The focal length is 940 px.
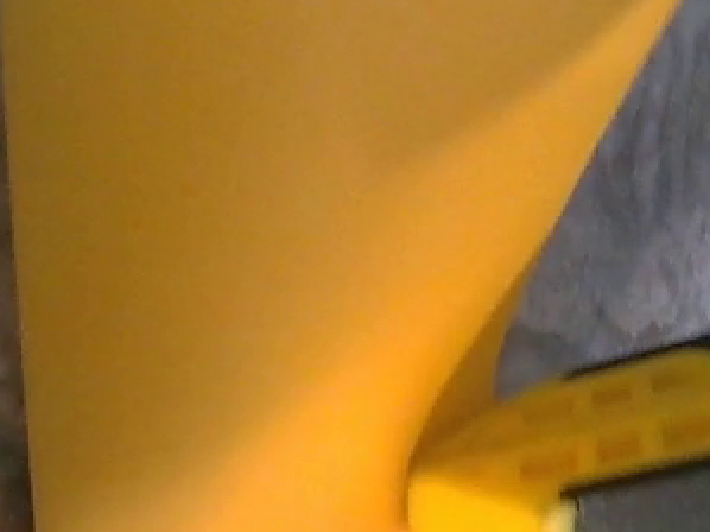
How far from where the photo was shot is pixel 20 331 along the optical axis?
0.115 metres

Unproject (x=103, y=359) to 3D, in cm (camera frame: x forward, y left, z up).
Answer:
(12.2, 3.2, -1.2)

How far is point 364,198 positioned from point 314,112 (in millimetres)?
15

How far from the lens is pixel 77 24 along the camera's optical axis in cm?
11.3

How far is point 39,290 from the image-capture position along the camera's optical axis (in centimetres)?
11.5

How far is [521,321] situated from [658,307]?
0.059m

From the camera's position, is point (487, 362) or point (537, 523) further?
point (487, 362)

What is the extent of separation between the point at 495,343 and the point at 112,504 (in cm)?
8.0

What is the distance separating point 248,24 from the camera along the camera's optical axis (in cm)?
12.5

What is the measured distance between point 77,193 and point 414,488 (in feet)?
0.259

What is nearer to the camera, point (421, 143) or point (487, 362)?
point (421, 143)

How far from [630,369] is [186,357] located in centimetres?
8.3

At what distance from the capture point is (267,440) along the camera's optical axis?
13.8cm

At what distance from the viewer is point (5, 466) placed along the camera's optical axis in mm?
115

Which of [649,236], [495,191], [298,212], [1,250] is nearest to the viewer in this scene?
[1,250]

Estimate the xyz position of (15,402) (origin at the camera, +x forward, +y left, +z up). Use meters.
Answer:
(0.116, 0.041, -0.017)

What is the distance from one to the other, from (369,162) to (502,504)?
0.185 ft

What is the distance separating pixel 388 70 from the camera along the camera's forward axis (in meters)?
0.139

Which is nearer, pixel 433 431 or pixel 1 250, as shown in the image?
pixel 1 250

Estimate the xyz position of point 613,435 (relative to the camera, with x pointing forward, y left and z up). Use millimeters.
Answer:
(146, -42, -27)

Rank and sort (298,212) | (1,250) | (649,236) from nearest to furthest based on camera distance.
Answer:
(1,250) → (298,212) → (649,236)

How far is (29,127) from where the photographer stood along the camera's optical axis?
0.369 ft

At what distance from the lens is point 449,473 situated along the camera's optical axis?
0.510 ft
